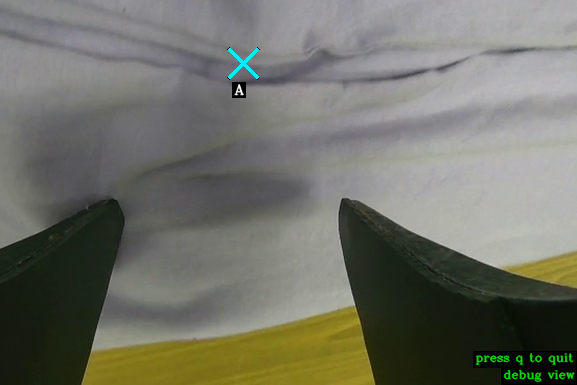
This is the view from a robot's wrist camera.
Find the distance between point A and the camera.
5.8 in
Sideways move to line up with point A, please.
right by 0.2 in
